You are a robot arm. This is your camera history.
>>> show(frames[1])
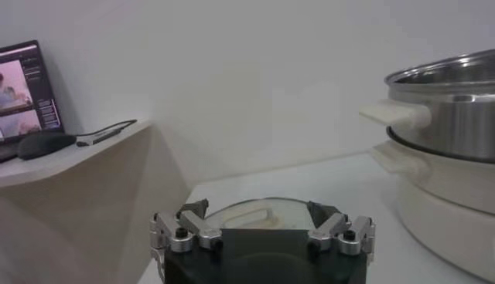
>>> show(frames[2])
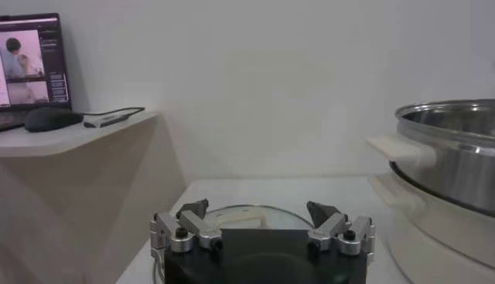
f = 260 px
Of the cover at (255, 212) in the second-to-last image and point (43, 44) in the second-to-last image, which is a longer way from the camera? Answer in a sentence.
I'd go with point (43, 44) in the second-to-last image.
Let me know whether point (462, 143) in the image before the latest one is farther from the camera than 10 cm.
Yes
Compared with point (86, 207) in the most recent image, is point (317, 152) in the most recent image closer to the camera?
Yes
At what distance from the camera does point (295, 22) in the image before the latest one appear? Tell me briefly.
Looks like 59.0 cm.
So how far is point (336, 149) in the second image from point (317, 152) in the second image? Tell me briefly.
Around 4.9 cm, point to point.
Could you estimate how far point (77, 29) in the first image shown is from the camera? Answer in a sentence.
That's 63.4 cm.
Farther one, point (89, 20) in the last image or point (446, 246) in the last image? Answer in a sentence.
Point (89, 20) in the last image sits farther back.
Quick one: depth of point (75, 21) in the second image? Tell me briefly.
65.0 cm or so.
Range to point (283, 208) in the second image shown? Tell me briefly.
About 54.0 cm from the camera.
